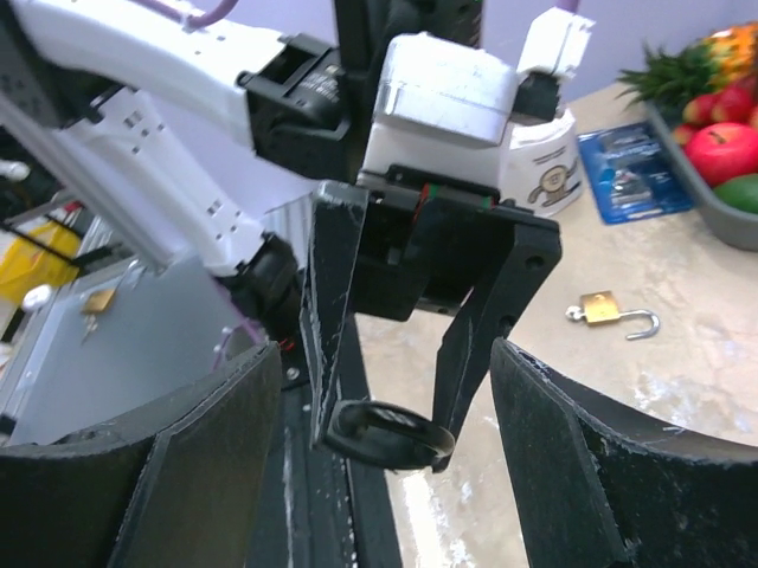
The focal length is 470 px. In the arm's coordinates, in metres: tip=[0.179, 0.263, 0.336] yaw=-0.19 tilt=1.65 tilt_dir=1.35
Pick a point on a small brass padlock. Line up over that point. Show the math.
Small brass padlock: at (604, 310)
Going straight down, the gripper lands at: (447, 457)
Error right in the image ≈ 0.136 m
Error up in the image ≈ 0.235 m
Image right, in the arm's axes = (cos(yaw), sin(yaw)) = (cos(-0.19), sin(-0.19)) = (0.982, -0.189)
Image up, in the arm's axes = (-sin(yaw), cos(yaw)) = (0.189, 0.982)
Move = error right × image right + error up × image up = 0.136 × (0.982, -0.189) + 0.235 × (0.189, 0.982) = (0.178, 0.205) m
New position = tip + move = (0.179, 0.263) + (0.178, 0.205) = (0.357, 0.468) m
Distance to move = √(0.178² + 0.205²) = 0.271 m
Already lined up (within 0.02 m)? 0.271 ≥ 0.02, so no
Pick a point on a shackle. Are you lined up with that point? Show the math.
Shackle: at (650, 318)
Going straight down, the gripper lands at: (447, 457)
Error right in the image ≈ 0.176 m
Error up in the image ≈ 0.218 m
Image right, in the arm's axes = (cos(yaw), sin(yaw)) = (cos(-0.19), sin(-0.19)) = (0.982, -0.189)
Image up, in the arm's axes = (-sin(yaw), cos(yaw)) = (0.189, 0.982)
Move = error right × image right + error up × image up = 0.176 × (0.982, -0.189) + 0.218 × (0.189, 0.982) = (0.214, 0.181) m
New position = tip + move = (0.179, 0.263) + (0.214, 0.181) = (0.393, 0.444) m
Distance to move = √(0.214² + 0.181²) = 0.280 m
Lined up (within 0.02 m)? 0.280 ≥ 0.02, so no
